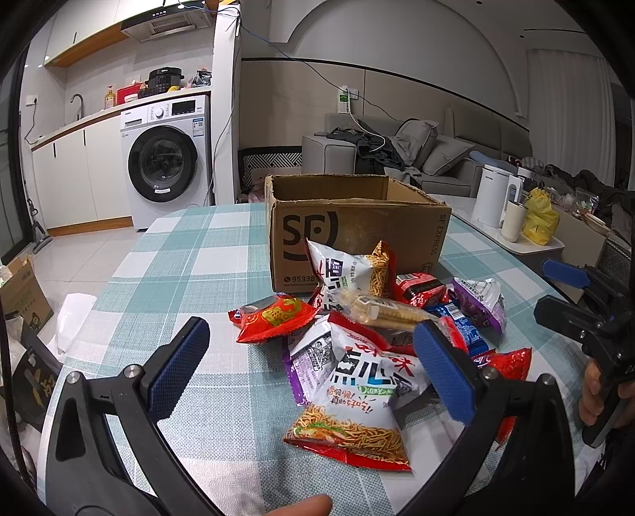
Q: Point (321, 411) vs point (276, 183): is the first one nearer the camera?
A: No
B: Yes
A: B
Q: Report the depth value at point (362, 221).
A: 290 millimeters
B: 136 millimeters
A: A
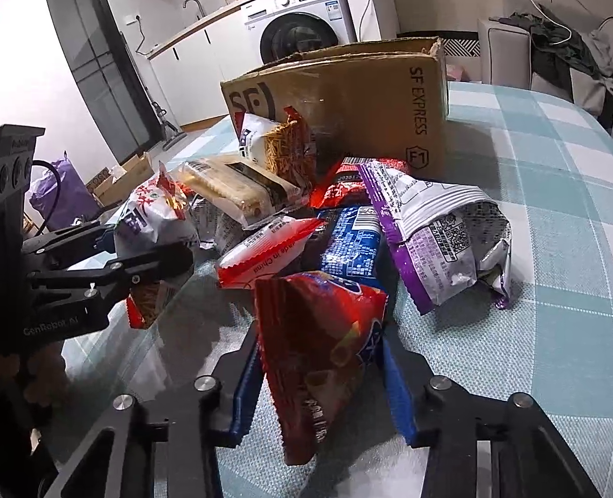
Q: Point (515, 468) vs point (530, 135): is the first one nearer the camera?
A: Yes
B: No
A: A
Q: Report the depth value at point (464, 392).
A: 32 millimeters
B: 65 millimeters
C: 16 millimeters
A: B
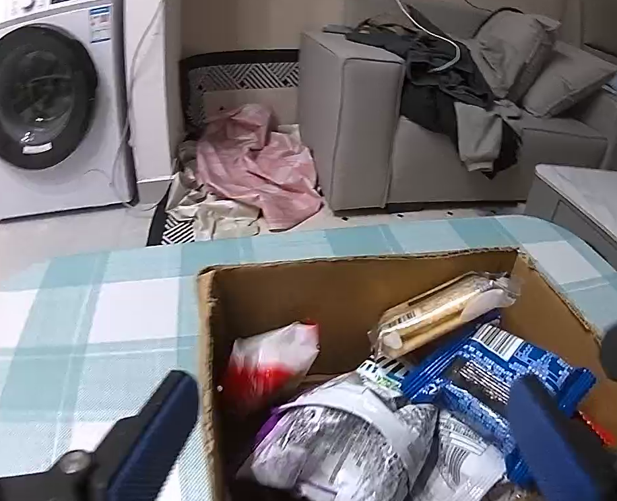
Q: Point (318, 34) vs point (257, 91): is the first one nearer the camera?
A: Yes
B: No
A: A
Q: Report the depth value at point (540, 327).
A: 447 millimeters
B: 1651 millimeters
C: 233 millimeters
D: 859 millimeters
A: C
